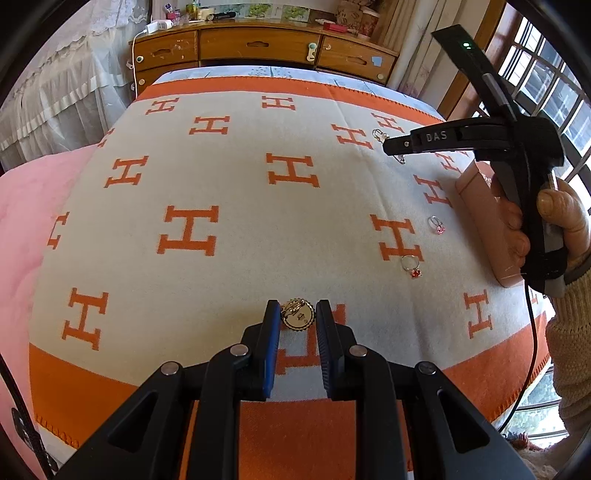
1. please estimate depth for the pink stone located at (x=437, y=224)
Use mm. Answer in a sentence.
The pink stone located at (x=437, y=224) lies at roughly 205 millimeters from the camera.
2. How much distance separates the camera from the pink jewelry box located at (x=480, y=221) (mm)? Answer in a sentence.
The pink jewelry box located at (x=480, y=221) sits 212 millimeters from the camera.
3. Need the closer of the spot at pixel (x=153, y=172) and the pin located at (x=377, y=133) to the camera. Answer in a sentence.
Looking at the spot at pixel (x=153, y=172) and the pin located at (x=377, y=133), what sits nearer the lens is the spot at pixel (x=153, y=172).
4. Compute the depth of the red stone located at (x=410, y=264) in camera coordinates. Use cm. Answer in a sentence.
The range from the camera to the red stone located at (x=410, y=264) is 17.5 centimeters.
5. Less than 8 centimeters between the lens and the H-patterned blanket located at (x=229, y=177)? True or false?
False.
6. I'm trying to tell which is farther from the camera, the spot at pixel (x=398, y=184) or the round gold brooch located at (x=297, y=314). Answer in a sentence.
Comparing the round gold brooch located at (x=297, y=314) and the spot at pixel (x=398, y=184), the more distant object is the spot at pixel (x=398, y=184).
